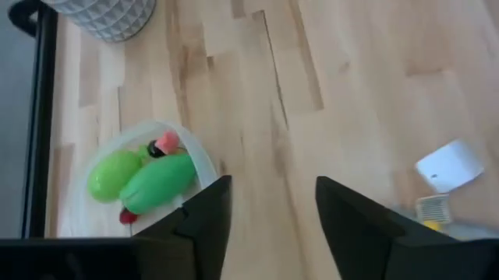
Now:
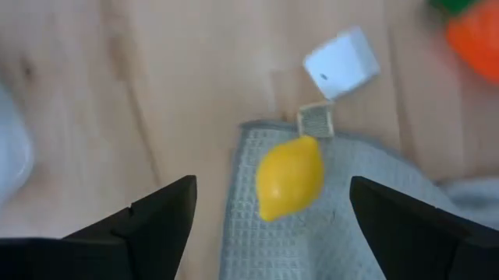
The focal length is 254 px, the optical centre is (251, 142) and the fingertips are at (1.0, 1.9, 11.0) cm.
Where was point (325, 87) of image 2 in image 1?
[437, 184]
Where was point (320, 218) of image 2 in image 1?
out of view
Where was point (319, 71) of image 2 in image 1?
[431, 173]
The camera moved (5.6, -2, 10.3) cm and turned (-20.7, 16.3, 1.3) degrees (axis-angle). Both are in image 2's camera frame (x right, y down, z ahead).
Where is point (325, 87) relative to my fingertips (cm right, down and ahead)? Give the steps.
Match in image 1: (437, 184)
Lens distortion: small, but the shift is too small to rely on once the turn is undone
Depth ≈ 21.5 cm
Right of the camera = (x - centre x) · depth / focal length = (325 - 251) · 21.5 / 254 = 6.3 cm
Down from the camera = (y - centre y) · depth / focal length = (87 - 142) · 21.5 / 254 = -4.7 cm
Offset = (right, down, depth) - fingertips = (6.3, -4.7, 21.5) - (1.0, 1.9, 11.0) = (5.3, -6.6, 10.5) cm
If I closed now, would that point be between the fingertips? no
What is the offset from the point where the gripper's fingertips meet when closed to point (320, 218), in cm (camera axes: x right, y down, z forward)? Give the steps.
Match in image 1: out of view, so can't triangulate
Depth ≈ 20.9 cm
Right of the camera = (x - centre x) · depth / focal length = (320 - 251) · 20.9 / 254 = 5.7 cm
Down from the camera = (y - centre y) · depth / focal length = (218 - 142) · 20.9 / 254 = 6.3 cm
Offset = (right, down, depth) - fingertips = (5.7, 6.3, 20.9) - (1.0, 1.9, 11.0) = (4.7, 4.4, 9.9) cm
If I closed now, would that point be between the fingertips? no
